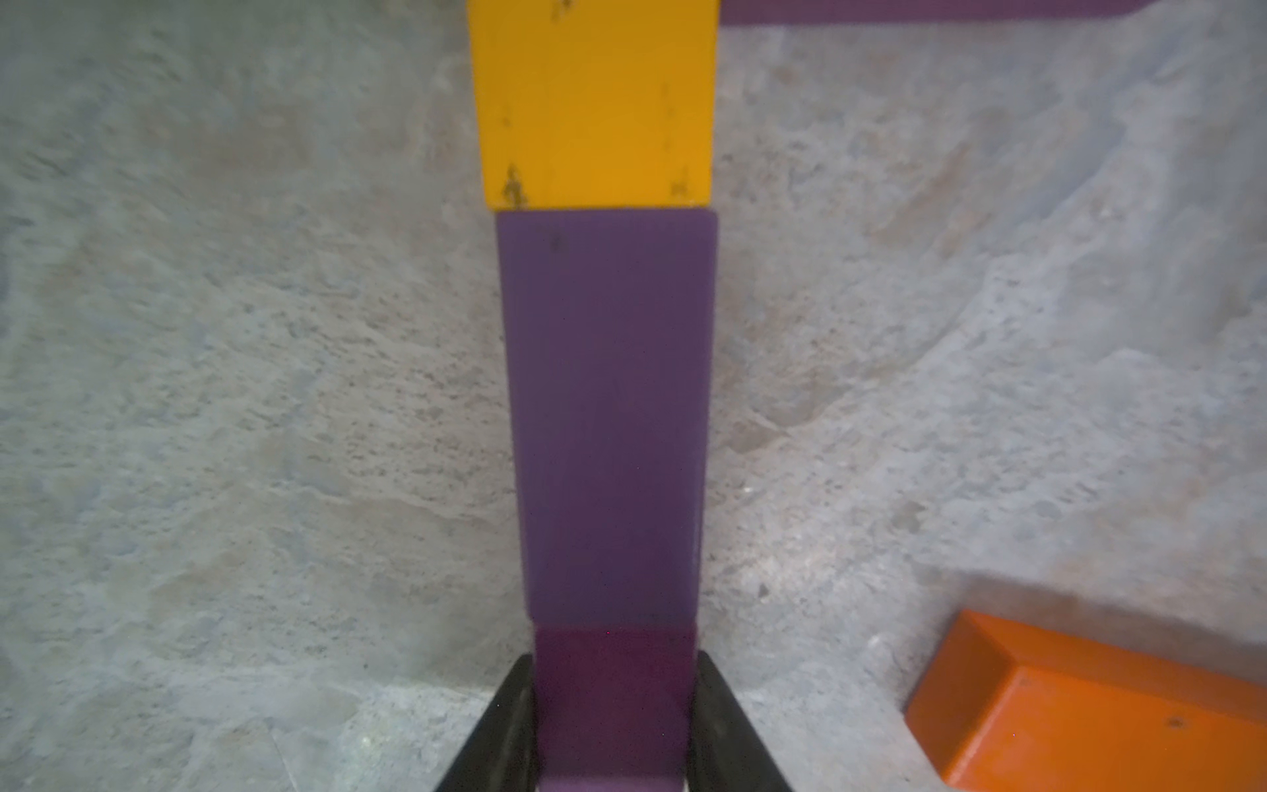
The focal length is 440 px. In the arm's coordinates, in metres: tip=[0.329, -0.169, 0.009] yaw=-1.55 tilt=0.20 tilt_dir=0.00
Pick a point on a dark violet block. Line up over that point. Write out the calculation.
Dark violet block: pixel (614, 678)
Going straight down, the gripper lands at: (616, 667)
Gap right in the picture: about -0.001 m
Gap up in the picture: about 0.013 m (measured in the arm's xy plane; from this camera angle, the point appears below the landing spot)
Picture right, in the arm's axes = (cos(yaw), sin(yaw)) = (cos(-1.55), sin(-1.55)) = (0.021, -1.000)
Picture up, in the arm's axes = (-sin(yaw), cos(yaw)) = (1.000, 0.021)
Move = gap right * picture right + gap up * picture up = -0.001 * (0.021, -1.000) + 0.013 * (1.000, 0.021) = (0.013, 0.001) m
New position = tip + move = (0.329, -0.169) + (0.013, 0.001) = (0.342, -0.168) m
Length of the move = sqrt(0.013^2 + 0.001^2) = 0.013 m
Lined up before the move (within 0.02 m)? 0.013 < 0.02, so yes
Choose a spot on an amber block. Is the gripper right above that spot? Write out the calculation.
Amber block: pixel (1040, 711)
Going straight down, the gripper lands at: (616, 667)
Gap right in the picture: about 0.077 m
Gap up in the picture: about 0.004 m
Picture right, in the arm's axes = (cos(yaw), sin(yaw)) = (cos(-1.55), sin(-1.55)) = (0.021, -1.000)
Picture up, in the arm's axes = (-sin(yaw), cos(yaw)) = (1.000, 0.021)
Move = gap right * picture right + gap up * picture up = 0.077 * (0.021, -1.000) + 0.004 * (1.000, 0.021) = (0.006, -0.077) m
New position = tip + move = (0.329, -0.169) + (0.006, -0.077) = (0.335, -0.246) m
Length of the move = sqrt(0.006^2 + (-0.077)^2) = 0.077 m
Lined up (within 0.02 m)? 0.077 >= 0.02, so no
